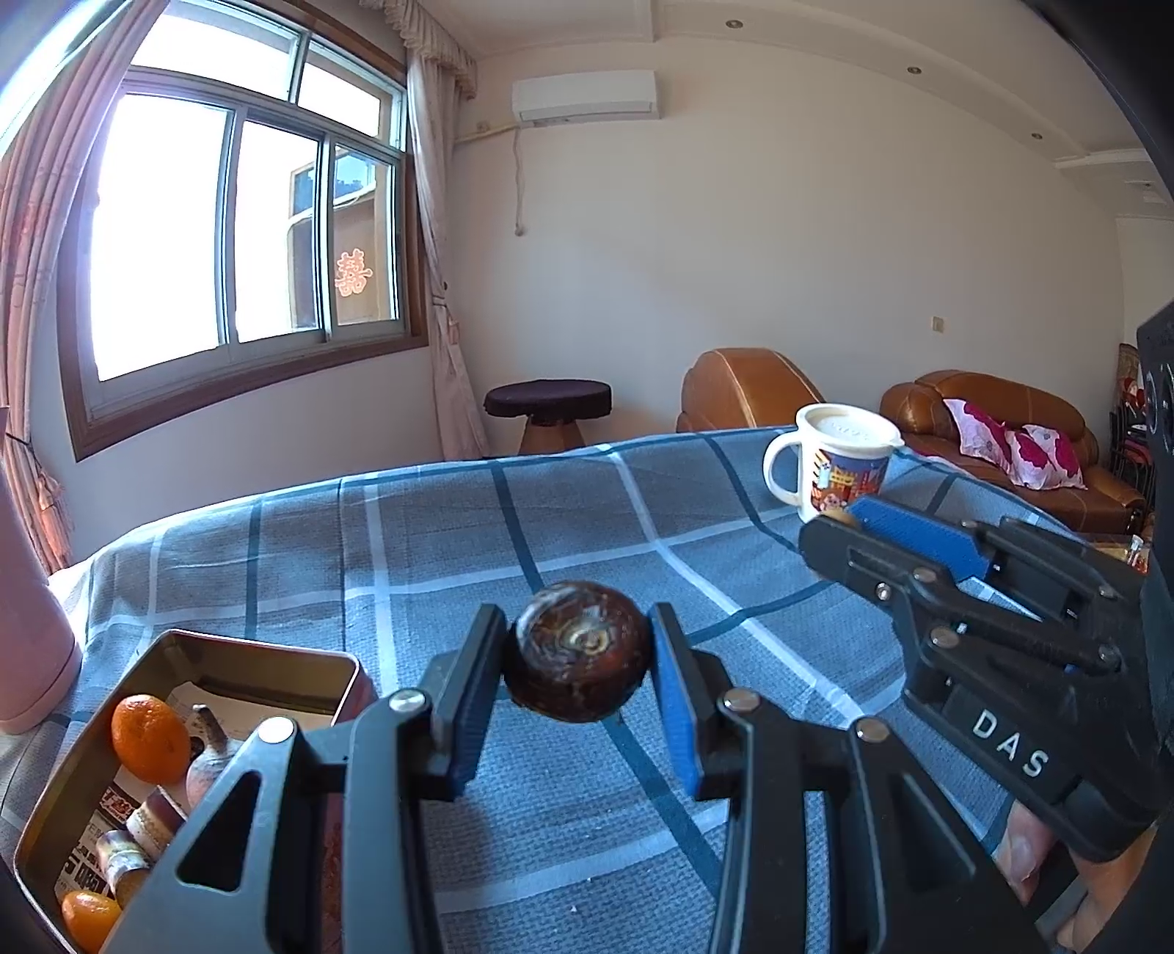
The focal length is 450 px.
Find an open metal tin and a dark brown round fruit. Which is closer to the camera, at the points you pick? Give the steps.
Open metal tin: pixel (243, 654), depth ~ 17.6 cm
Dark brown round fruit: pixel (578, 672), depth ~ 10.0 cm
Depths: 10.0 < 17.6
Closer: dark brown round fruit
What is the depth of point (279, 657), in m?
0.176
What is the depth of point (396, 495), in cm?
33.0
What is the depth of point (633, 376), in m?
2.365
